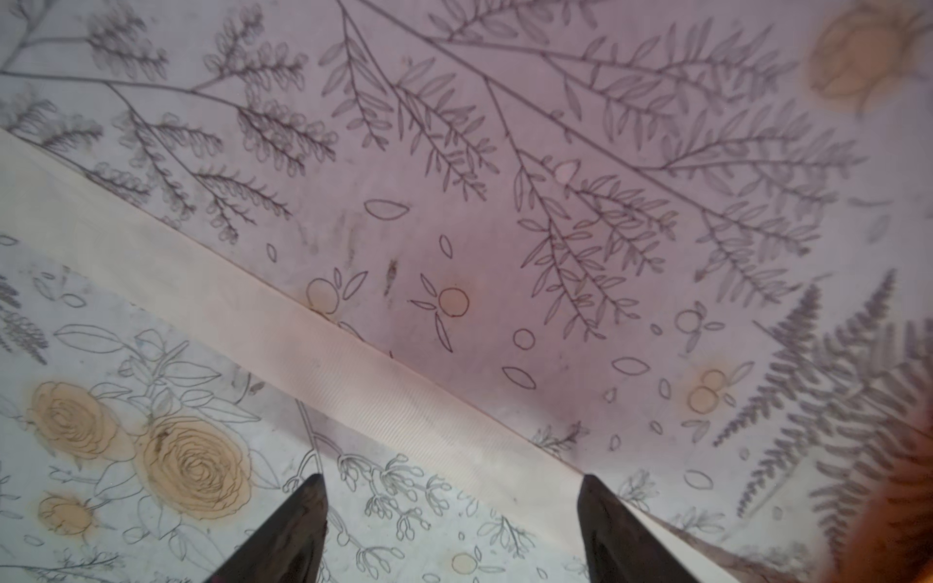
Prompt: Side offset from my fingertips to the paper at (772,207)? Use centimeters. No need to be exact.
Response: Right 8 centimeters

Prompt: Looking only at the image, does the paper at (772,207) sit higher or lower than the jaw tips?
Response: Higher

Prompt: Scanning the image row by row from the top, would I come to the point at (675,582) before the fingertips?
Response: No

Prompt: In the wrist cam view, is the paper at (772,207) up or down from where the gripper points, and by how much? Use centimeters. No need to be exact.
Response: Up 7 centimeters

